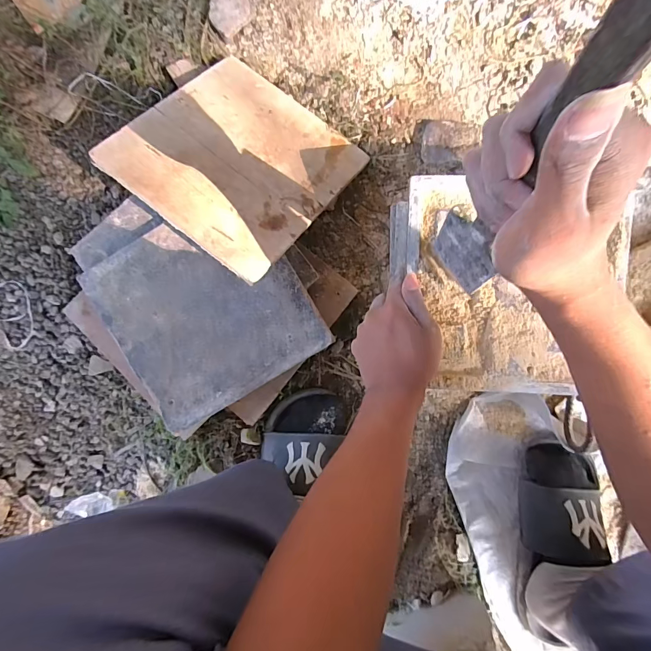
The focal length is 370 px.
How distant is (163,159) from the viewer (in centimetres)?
43.6

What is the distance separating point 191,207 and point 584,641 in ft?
2.20

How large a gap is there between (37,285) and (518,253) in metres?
0.63

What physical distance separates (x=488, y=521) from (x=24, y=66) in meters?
0.91

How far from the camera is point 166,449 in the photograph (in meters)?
0.55

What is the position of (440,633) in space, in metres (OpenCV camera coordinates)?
(0.150, 0.402, 0.481)

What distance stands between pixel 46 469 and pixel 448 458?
0.61 meters

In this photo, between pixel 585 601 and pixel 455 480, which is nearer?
pixel 585 601

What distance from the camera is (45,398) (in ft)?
1.83

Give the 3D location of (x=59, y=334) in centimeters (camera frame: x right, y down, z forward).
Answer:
(-39.3, 1.3, 54.5)

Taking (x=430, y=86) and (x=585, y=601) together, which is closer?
(x=585, y=601)

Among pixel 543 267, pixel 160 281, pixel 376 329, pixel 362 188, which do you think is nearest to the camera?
pixel 543 267

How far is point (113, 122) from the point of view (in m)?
0.54

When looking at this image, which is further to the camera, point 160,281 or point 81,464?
point 81,464

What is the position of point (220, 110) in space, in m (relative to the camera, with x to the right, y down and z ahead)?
(-0.136, -0.279, 0.479)

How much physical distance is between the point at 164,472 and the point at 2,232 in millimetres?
425

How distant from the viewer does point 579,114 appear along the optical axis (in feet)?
0.43

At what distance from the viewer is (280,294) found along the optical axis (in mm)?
473

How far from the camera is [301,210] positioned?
1.521ft

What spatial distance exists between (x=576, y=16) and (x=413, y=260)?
1.368 feet

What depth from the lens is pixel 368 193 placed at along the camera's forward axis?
0.53 m

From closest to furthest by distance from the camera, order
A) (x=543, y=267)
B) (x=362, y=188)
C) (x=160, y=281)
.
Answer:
(x=543, y=267) → (x=160, y=281) → (x=362, y=188)

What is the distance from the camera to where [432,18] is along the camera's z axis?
1.643ft
